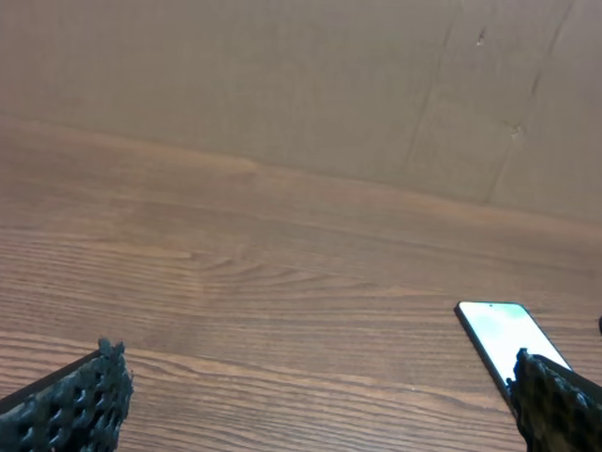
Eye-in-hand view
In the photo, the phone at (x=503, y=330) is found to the right of the gripper.
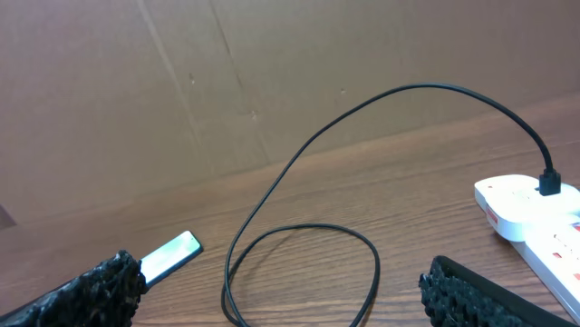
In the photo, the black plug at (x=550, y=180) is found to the right of the gripper.
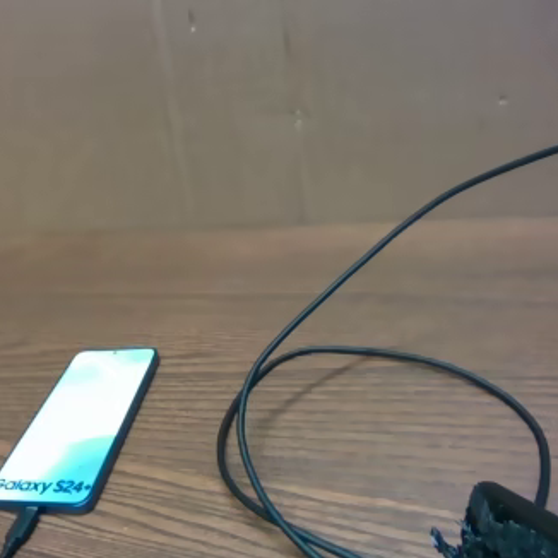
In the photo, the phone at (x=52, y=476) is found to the left of the gripper.
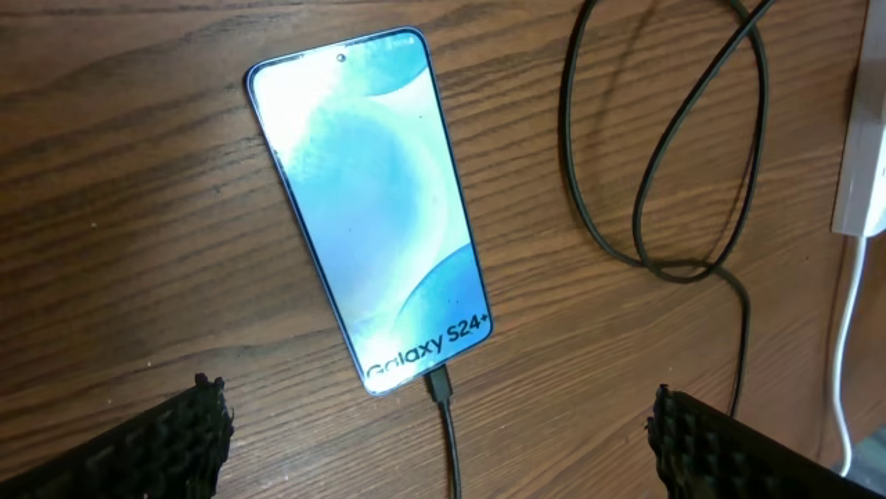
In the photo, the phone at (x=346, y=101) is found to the left of the gripper.
